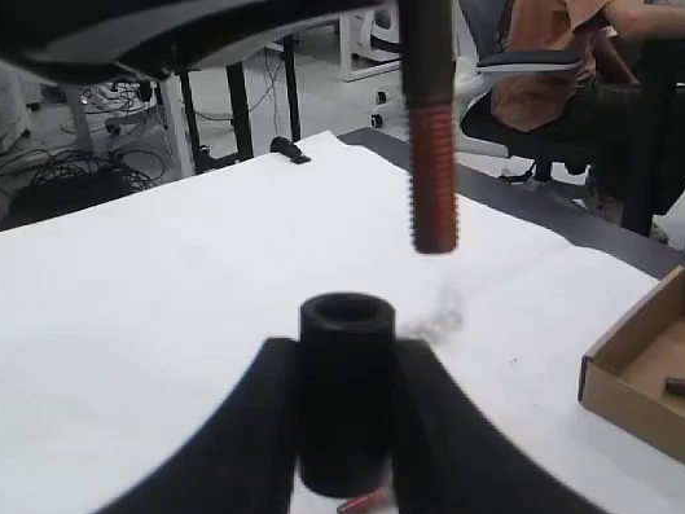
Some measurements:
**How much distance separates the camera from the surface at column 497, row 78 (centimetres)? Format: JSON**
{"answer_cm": 161.5}

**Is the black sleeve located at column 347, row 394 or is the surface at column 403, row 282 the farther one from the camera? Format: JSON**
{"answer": "surface at column 403, row 282"}

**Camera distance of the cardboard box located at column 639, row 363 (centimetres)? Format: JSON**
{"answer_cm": 47.4}

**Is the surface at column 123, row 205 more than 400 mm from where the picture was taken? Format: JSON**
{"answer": true}

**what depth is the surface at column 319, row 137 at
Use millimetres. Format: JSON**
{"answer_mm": 906}

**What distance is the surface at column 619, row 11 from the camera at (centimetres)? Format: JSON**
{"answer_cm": 133.0}

